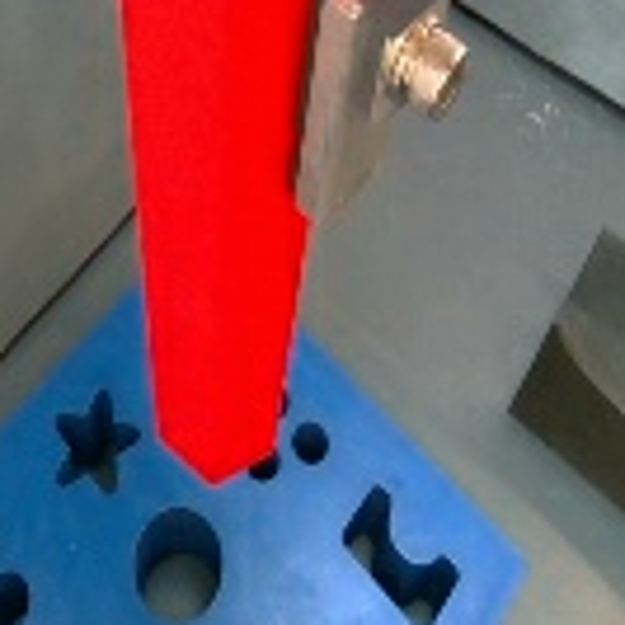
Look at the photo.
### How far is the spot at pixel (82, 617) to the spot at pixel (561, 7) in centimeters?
Approximately 48.3 cm.

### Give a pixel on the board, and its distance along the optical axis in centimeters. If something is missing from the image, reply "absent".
(176, 599), 39.2 cm

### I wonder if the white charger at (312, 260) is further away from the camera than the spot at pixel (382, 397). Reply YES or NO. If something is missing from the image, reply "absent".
absent

